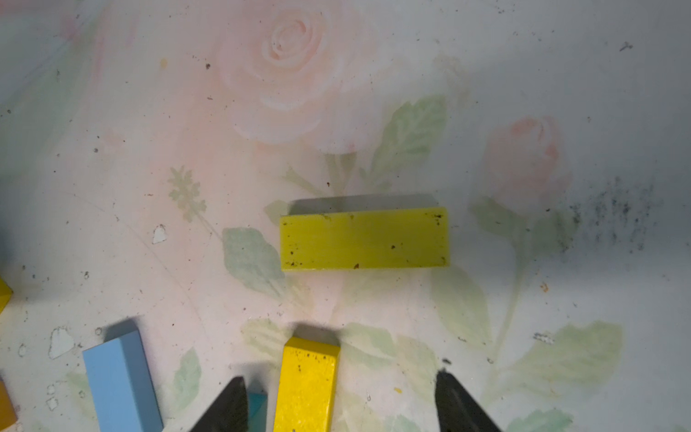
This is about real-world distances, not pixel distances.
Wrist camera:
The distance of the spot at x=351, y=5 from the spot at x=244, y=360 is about 210 millimeters.
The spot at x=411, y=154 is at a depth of 177 millimeters.
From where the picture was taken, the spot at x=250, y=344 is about 186 millimeters away.
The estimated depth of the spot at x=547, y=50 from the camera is 169 millimeters.
